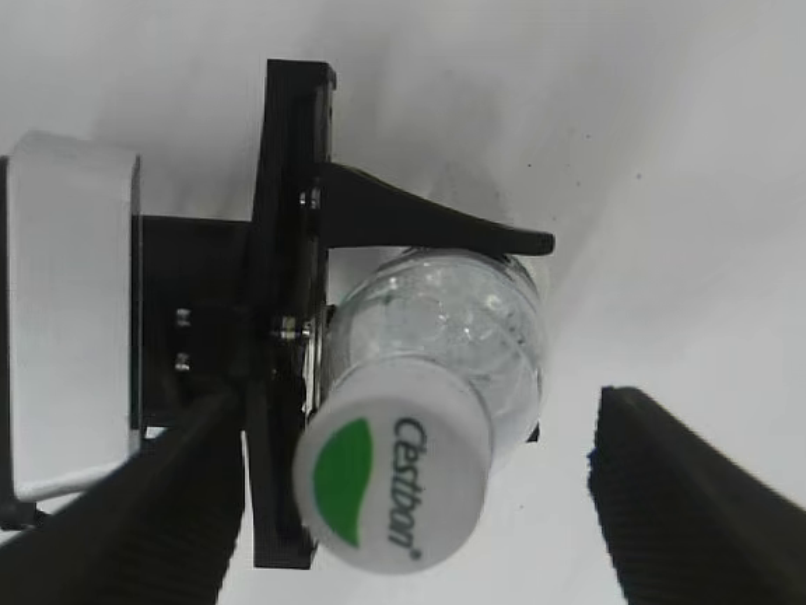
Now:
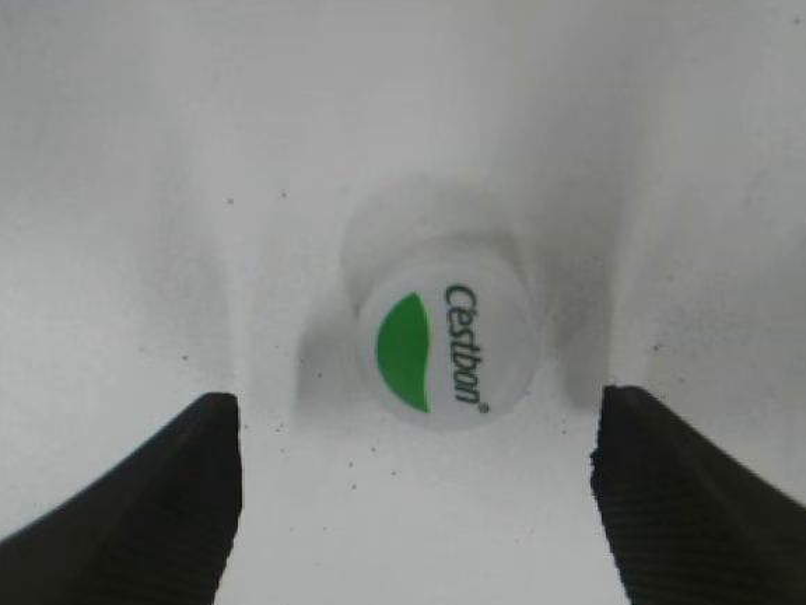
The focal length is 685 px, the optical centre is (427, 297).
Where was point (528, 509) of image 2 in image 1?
out of view
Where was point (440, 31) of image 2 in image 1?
out of view
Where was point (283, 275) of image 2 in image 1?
out of view
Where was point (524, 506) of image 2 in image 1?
out of view
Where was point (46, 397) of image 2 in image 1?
[784, 487]
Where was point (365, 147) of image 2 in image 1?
out of view
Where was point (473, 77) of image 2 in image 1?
out of view
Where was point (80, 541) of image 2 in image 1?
on the gripper
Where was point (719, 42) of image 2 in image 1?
out of view
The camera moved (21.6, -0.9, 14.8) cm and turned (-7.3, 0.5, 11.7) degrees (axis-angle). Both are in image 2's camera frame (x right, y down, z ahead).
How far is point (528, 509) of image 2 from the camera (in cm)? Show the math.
Match in image 1: out of view, so can't triangulate
Depth ~ 12.4 cm
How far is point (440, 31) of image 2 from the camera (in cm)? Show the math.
Match in image 1: out of view, so can't triangulate
Depth ~ 9.9 cm
